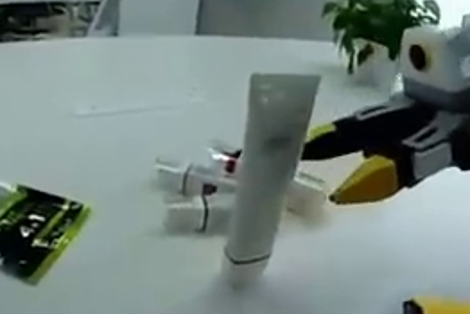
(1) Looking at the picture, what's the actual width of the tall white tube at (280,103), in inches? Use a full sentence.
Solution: For the tall white tube at (280,103), the width is 1.6 in.
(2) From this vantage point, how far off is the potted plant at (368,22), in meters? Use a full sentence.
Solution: Looking through the camera, the potted plant at (368,22) is about 0.962 m away.
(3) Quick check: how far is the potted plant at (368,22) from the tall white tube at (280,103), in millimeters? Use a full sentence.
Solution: Going straight from the potted plant at (368,22) to the tall white tube at (280,103) covers 892 mm.
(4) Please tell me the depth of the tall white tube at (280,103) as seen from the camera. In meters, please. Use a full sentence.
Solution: From where the picture was taken, the tall white tube at (280,103) is about 0.248 m away.
